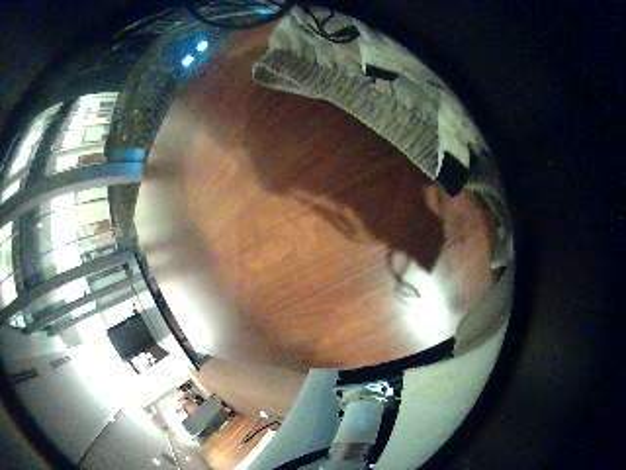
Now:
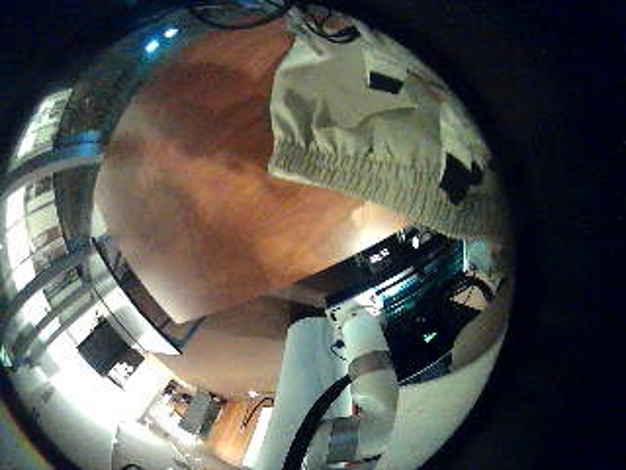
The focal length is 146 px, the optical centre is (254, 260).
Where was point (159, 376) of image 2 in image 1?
[178, 374]
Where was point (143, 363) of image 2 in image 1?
[166, 359]
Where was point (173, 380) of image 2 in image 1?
[190, 381]
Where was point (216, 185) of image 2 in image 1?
[227, 262]
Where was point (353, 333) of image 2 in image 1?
[348, 418]
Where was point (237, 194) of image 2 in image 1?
[247, 279]
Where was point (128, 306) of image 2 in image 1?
[159, 317]
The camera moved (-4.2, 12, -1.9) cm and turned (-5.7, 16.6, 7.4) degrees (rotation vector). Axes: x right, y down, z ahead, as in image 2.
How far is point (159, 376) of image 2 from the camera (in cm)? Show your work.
Match in image 1: (178, 374)
Lens distortion: too large to triangulate
Depth: about 372.9 cm
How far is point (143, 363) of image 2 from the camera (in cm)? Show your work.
Match in image 1: (166, 359)
Lens distortion: too large to triangulate
Depth: about 368.9 cm
